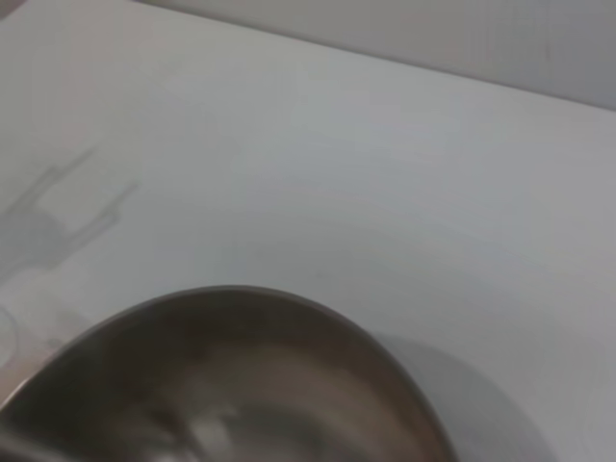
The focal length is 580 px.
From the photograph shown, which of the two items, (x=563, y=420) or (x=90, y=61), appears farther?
(x=90, y=61)

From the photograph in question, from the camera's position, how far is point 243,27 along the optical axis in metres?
0.501

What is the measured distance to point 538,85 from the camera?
1.289ft

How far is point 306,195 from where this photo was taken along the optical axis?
1.234 feet

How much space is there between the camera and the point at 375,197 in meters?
0.365

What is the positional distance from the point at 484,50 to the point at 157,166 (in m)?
0.238

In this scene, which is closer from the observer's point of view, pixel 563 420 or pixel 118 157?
pixel 563 420

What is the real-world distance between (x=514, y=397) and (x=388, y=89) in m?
0.233

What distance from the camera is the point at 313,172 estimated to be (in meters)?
0.386

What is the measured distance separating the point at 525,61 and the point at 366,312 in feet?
0.658

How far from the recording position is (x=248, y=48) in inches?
18.92

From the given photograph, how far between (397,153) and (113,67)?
264mm

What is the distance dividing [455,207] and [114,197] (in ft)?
0.753

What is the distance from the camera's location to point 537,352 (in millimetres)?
294

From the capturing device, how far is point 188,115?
0.443 meters

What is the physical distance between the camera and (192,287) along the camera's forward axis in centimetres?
35.0

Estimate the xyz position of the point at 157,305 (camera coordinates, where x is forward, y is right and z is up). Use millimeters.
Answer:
(279, -75, -35)

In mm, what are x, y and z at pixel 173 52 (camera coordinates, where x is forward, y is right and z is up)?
(494, -119, 152)

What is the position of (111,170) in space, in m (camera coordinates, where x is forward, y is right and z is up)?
(0.420, -0.146, 0.044)

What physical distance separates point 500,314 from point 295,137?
18.6 cm

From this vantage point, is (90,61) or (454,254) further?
(90,61)
